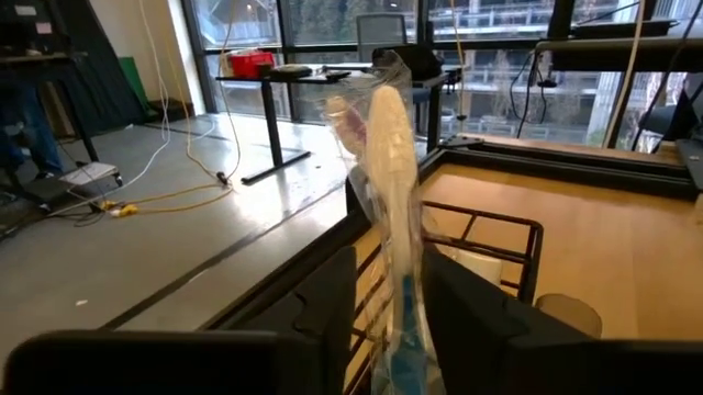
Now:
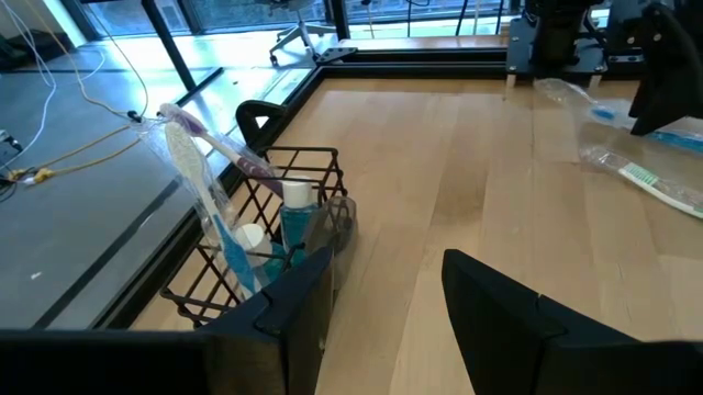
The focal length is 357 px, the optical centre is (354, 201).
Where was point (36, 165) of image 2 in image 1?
[127, 200]
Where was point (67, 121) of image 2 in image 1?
[166, 170]
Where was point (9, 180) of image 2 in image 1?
[100, 208]
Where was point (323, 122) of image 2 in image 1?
hidden
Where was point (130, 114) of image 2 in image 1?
[218, 175]
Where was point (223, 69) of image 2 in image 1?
[310, 154]
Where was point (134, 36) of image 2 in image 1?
[245, 115]
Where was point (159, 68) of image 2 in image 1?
[256, 143]
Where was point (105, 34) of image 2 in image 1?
[222, 110]
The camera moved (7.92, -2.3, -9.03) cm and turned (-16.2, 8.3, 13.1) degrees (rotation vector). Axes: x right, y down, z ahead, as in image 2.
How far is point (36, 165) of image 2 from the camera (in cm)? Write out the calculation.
In image 1: (127, 200)
Lens distortion: small
Corrected for the turn = (127, 200) rotated by (16.2, -8.3, -13.1) degrees = (35, 157)
Shift in y = 157 - 165 = -8 px, too small to triangulate
Estimated depth ≈ 233.0 cm
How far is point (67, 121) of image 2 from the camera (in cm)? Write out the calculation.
In image 1: (166, 170)
Lens distortion: small
Corrected for the turn = (166, 170) rotated by (16.2, -8.3, -13.1) degrees = (67, 114)
Shift in y = 114 - 121 = -7 px, too small to triangulate
Estimated depth ≈ 274.8 cm
